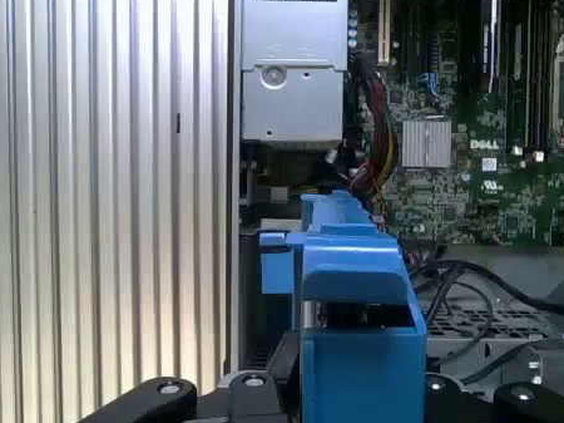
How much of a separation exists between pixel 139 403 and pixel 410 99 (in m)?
0.394

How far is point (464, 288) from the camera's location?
0.464 metres

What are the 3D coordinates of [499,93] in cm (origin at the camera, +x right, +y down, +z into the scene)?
(19.7, -10.7, 43.9)

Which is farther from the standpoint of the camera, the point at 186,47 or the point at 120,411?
the point at 186,47

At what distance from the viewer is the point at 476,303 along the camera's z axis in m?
0.465

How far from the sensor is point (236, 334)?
12.27 inches

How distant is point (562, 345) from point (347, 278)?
12.99 inches

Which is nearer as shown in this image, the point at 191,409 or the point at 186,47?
the point at 191,409

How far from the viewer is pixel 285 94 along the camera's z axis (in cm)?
30.5

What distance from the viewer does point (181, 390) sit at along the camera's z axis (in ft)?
0.353

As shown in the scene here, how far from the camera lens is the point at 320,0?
30.0 cm

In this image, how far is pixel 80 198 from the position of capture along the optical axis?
475 millimetres

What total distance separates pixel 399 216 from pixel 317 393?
368 millimetres

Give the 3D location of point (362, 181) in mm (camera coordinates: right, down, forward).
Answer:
(65, -24, 395)

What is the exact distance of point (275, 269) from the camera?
32.1cm

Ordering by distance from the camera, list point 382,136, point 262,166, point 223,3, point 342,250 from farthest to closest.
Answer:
1. point 223,3
2. point 382,136
3. point 262,166
4. point 342,250

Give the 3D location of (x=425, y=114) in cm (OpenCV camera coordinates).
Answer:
(12.9, -8.7, 44.1)

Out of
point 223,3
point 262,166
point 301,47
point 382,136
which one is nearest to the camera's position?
point 301,47

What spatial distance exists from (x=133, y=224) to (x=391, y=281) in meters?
0.417

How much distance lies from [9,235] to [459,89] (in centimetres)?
44.3

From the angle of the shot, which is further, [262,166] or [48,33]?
[48,33]

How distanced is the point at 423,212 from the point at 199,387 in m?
0.270

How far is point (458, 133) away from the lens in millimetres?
443
